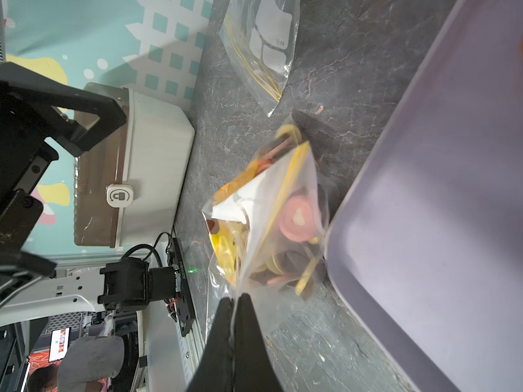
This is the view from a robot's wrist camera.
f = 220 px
**Question:** what's the side-to-side gap from the fingers to the purple tray at (438, 252)
Use a full sentence.
**Answer:** The left/right gap between the gripper fingers and the purple tray at (438, 252) measures 10.8 cm right.

**Question:** How far to go forward till I'm level with the purple tray at (438, 252)? Use a full sentence.
**Answer:** Ignoring sideways offset, the purple tray at (438, 252) is ahead of the fingertips along the tool axis by 2.8 cm.

**Question:** From the wrist camera view, how far is the ziploc bag at (260, 26) from the fingertips? Use a full sentence.
**Answer:** The gap between the jaw tips and the ziploc bag at (260, 26) is about 23.8 cm.

